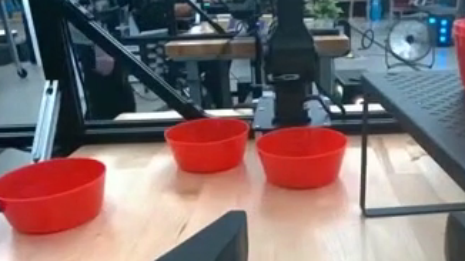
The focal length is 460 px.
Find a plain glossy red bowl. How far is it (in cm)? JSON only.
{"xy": [217, 149], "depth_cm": 65.3}
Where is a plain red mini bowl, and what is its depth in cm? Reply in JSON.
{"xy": [30, 201], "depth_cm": 48.7}
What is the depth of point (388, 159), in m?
0.692
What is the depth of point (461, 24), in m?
0.362
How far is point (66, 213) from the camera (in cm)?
51.0
